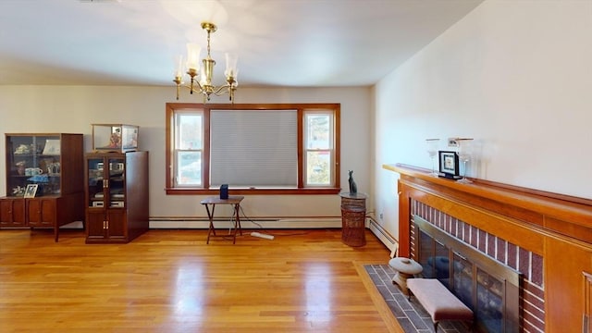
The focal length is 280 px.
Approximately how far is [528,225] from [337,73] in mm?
2967

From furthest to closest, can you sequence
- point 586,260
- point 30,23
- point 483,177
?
point 30,23, point 483,177, point 586,260

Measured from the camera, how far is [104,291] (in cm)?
281

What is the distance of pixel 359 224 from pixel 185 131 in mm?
3281

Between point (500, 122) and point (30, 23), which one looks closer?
point (500, 122)

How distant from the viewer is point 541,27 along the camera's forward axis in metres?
1.53

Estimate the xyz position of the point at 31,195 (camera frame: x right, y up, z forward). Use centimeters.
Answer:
(-400, -44, 430)

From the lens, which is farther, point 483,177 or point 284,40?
point 284,40

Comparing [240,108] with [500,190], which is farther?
[240,108]

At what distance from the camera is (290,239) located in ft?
14.5

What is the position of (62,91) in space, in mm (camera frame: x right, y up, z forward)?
(-3877, 1251, 4711)

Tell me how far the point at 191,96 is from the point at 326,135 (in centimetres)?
240

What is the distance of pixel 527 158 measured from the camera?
1.62m

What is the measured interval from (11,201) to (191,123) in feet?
9.35

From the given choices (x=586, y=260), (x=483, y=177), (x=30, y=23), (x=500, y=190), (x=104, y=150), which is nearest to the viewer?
(x=586, y=260)

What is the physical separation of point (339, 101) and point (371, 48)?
6.14ft

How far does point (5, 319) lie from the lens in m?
2.37

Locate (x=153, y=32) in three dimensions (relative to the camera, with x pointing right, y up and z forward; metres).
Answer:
(-1.30, 1.21, 2.57)

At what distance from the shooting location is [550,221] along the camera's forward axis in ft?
4.40

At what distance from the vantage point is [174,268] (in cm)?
335

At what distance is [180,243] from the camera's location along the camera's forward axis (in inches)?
166

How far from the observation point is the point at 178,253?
3.80 metres

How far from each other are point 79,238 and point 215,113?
113 inches
